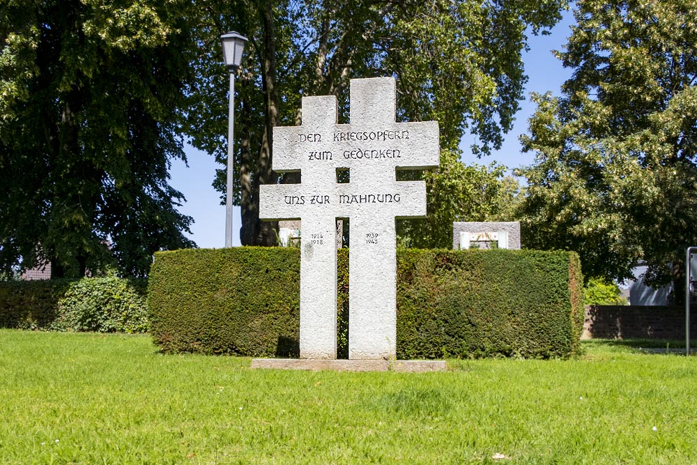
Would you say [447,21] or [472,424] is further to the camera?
[447,21]

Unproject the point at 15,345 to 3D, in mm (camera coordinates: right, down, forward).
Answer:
(-6323, 2145, 13117)

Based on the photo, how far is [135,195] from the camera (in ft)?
73.2

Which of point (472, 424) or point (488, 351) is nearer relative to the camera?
point (472, 424)

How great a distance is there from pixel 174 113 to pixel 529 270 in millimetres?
13916

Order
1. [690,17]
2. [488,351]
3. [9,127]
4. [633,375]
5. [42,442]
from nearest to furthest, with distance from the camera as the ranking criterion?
1. [42,442]
2. [633,375]
3. [488,351]
4. [9,127]
5. [690,17]

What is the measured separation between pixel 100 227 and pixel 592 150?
52.6ft

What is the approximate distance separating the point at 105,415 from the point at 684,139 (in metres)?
21.3

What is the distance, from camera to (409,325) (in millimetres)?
11492

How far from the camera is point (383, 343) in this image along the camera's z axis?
9539 mm

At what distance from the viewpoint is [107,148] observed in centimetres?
1892

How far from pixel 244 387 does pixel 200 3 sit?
1506 centimetres

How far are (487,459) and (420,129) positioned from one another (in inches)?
226

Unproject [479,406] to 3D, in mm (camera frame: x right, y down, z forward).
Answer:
(1217, 1607, 6395)

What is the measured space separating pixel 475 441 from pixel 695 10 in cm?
2086

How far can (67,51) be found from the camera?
672 inches

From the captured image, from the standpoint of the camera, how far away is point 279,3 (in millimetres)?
21438

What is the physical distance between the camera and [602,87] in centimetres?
2297

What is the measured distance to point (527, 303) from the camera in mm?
11703

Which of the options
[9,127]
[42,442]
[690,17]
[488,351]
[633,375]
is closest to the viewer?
[42,442]

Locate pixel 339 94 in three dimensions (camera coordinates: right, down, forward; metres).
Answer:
(-0.28, -4.39, 21.98)

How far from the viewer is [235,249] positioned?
472 inches

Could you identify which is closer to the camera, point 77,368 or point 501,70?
point 77,368
